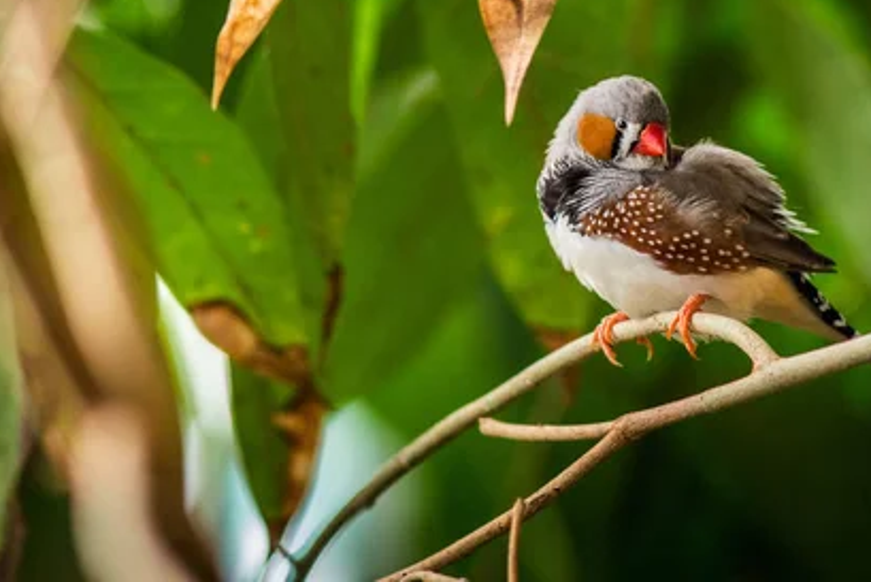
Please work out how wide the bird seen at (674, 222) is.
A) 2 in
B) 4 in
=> A)
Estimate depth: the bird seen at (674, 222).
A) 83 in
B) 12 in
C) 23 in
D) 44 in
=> C)
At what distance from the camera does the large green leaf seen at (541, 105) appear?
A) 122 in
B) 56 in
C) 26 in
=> C)
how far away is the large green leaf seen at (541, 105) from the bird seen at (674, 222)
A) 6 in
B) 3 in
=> B)
